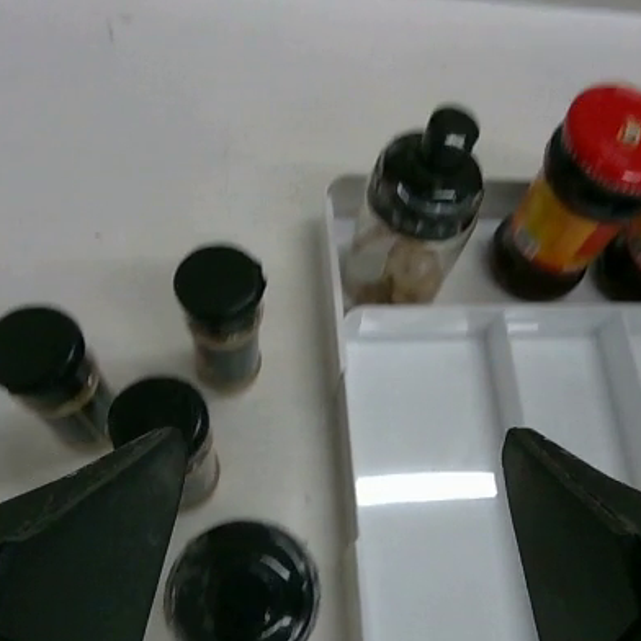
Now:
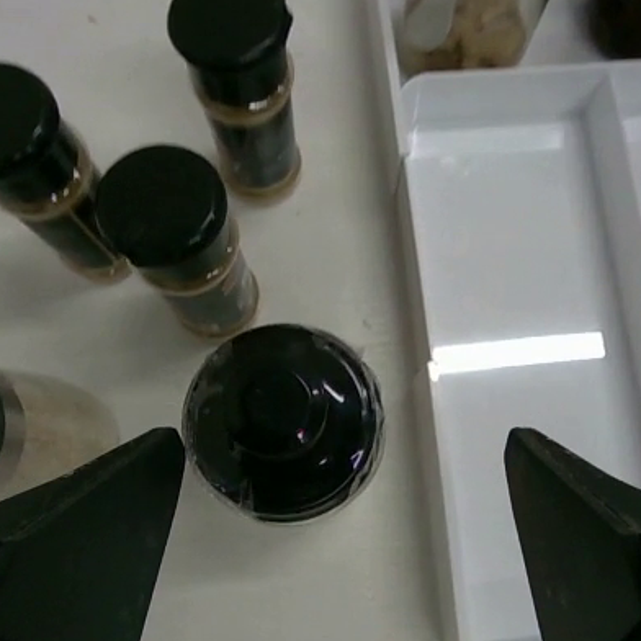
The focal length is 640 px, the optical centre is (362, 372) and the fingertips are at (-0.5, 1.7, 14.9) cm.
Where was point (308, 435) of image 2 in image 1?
[263, 613]
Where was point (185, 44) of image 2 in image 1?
[185, 299]
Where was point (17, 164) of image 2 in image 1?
[49, 382]
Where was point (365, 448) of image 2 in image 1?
[304, 623]
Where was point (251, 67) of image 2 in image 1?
[233, 316]
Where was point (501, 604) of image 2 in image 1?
out of view
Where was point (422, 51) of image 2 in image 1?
[362, 284]
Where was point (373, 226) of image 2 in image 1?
[316, 416]
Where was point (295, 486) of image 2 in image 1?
out of view
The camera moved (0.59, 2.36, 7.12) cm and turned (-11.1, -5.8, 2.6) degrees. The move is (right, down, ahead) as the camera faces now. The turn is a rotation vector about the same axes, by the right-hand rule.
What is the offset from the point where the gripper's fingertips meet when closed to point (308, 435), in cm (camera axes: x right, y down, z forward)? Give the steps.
In image 1: (263, 613)
Lens distortion: small
Without the rotation = (263, 613) rotated by (11.1, 5.8, -2.6) degrees = (340, 480)
Parallax in y = 480 - 435 = 45 px
Pixels from centre = 480 - 372 = 108 px
Depth = (focal length × move down - pixels from centre × move ahead) / parallax = (640 × 2.36 - 108 × 7.12) / 45 = (1510.4 - 768.96) / 45 = 741.44 / 45 = 16.5 cm
Right of the camera = (x - centre x) × depth / focal length = (308 - 362) × 16.5 / 640 = -1.4 cm
Down from the camera = (y - centre y) × depth / focal length = (435 - 372) × 16.5 / 640 = 1.6 cm
Offset = (right, down, depth) - fingertips = (-1.4, 1.6, 16.5) - (-0.5, 1.7, 14.9) = (-0.9, -0.1, 1.6) cm
Between the fingers? maybe
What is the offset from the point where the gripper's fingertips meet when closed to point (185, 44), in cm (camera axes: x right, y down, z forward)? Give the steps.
In image 1: (185, 299)
Lens distortion: small
Without the rotation = (185, 299) rotated by (11.1, 5.8, -2.6) degrees = (242, 179)
Parallax in y = 179 - 44 = 135 px
Pixels from centre = 179 - 372 = -193 px
Depth = (focal length × move down - pixels from centre × move ahead) / parallax = (640 × 2.36 - (-193) × 7.12) / 135 = (1510.4 - (-1374.16)) / 135 = 2884.56 / 135 = 21.4 cm
Right of the camera = (x - centre x) × depth / focal length = (185 - 362) × 21.4 / 640 = -5.9 cm
Down from the camera = (y - centre y) × depth / focal length = (44 - 372) × 21.4 / 640 = -11.0 cm
Offset = (right, down, depth) - fingertips = (-5.9, -11.0, 21.4) - (-0.5, 1.7, 14.9) = (-5.4, -12.7, 6.5) cm
Between the fingers? no
